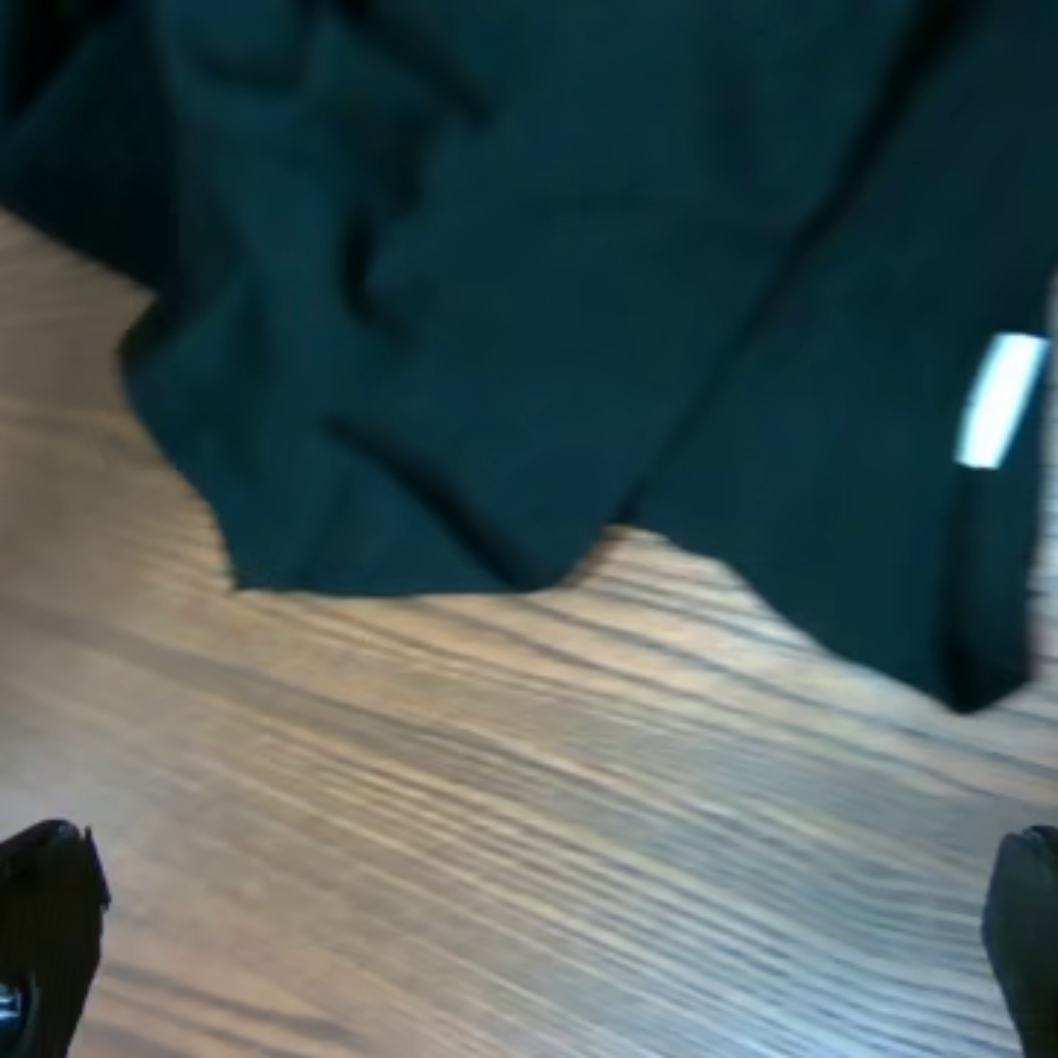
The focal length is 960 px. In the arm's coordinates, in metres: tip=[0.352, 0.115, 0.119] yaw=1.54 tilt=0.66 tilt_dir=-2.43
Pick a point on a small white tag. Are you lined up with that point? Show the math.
Small white tag: pixel (1018, 351)
Where the gripper would land if it went straight down: (817, 706)
Offset right in the picture: about 0.041 m
Offset up in the picture: about 0.074 m
Picture right, in the arm's axes = (cos(yaw), sin(yaw)) = (cos(1.54), sin(1.54)) = (0.031, 1.000)
Picture up, in the arm's axes = (-sin(yaw), cos(yaw)) = (-1.000, 0.031)
Move = offset right * picture right + offset up * picture up = 0.041 * (0.031, 1.000) + 0.074 * (-1.000, 0.031) = (-0.073, 0.043) m
Goal = tip + move = (0.352, 0.115) + (-0.073, 0.043) = (0.279, 0.158) m
Length of the move = sqrt((-0.073)^2 + 0.043^2) = 0.085 m
Lined up (within 0.02 m)? 0.085 >= 0.02, so no
